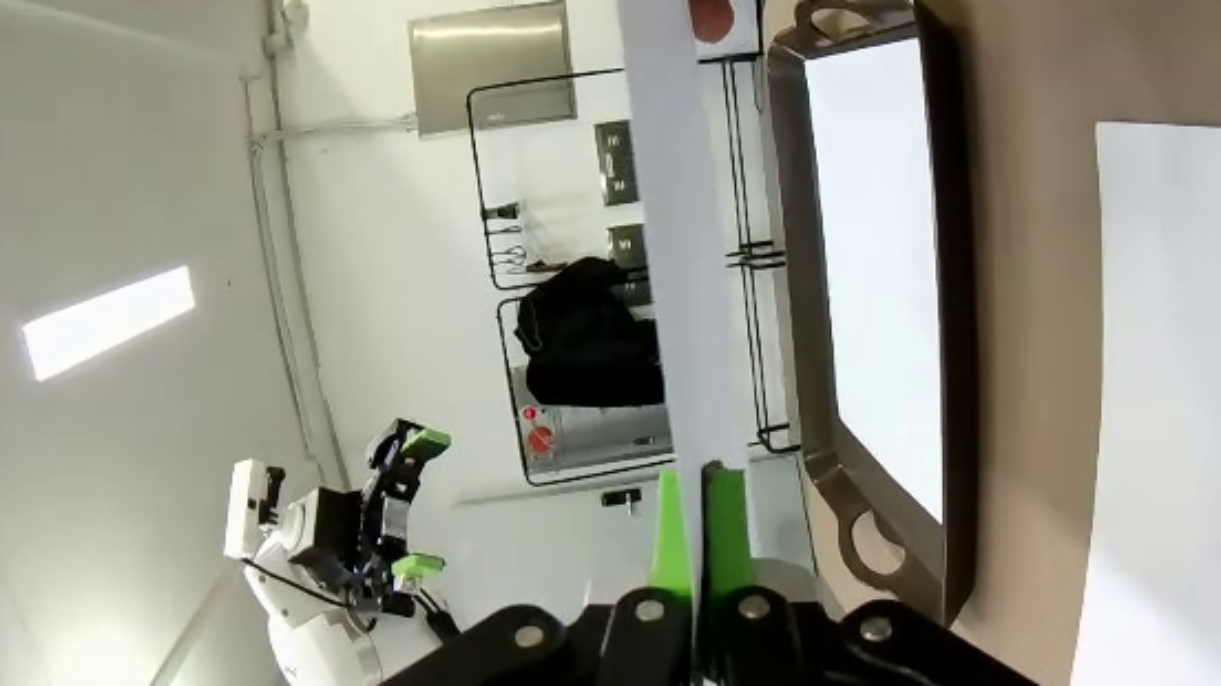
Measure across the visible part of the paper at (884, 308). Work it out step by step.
Real size ≈ 29.8 cm
Edge pixels: (863, 49), (899, 483)
Apparent size = √((899 - 863)² + (483 - 49)²) = 435 px
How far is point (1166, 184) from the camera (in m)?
0.248
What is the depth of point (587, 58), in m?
3.996
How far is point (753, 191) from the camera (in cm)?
424.4
